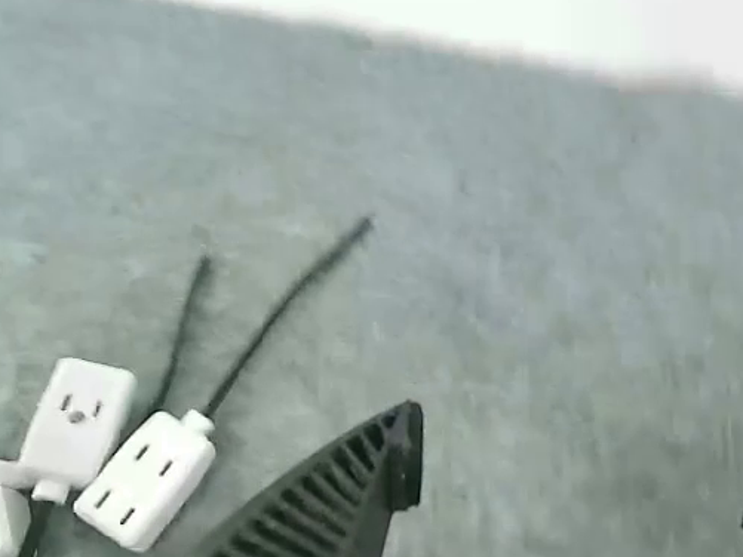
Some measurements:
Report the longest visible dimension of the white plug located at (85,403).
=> The longest side of the white plug located at (85,403) is approximately 5.7 cm.
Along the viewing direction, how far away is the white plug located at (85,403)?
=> The white plug located at (85,403) lies at roughly 28.0 cm from the camera.
